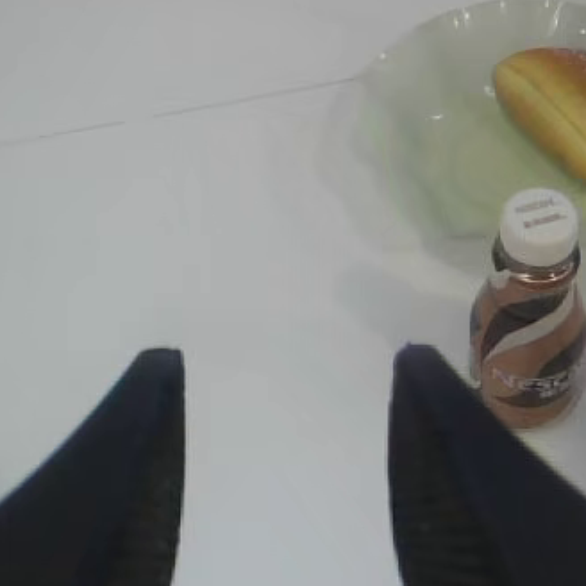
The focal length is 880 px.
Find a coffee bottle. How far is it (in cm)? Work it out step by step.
Location: (527, 315)
Opposite edges: (472, 309), (583, 309)
Apparent span = 583 - 472 = 111 px
Real span ≈ 5.1 cm
Depth = focal length × real span / apparent span = 880 × 5.1 / 111 = 40.4 cm
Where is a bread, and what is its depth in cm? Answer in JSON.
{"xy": [572, 100], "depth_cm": 54.9}
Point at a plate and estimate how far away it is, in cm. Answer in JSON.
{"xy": [440, 143], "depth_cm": 61.1}
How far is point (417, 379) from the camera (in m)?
0.106
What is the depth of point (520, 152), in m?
0.595
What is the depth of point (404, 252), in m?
0.565
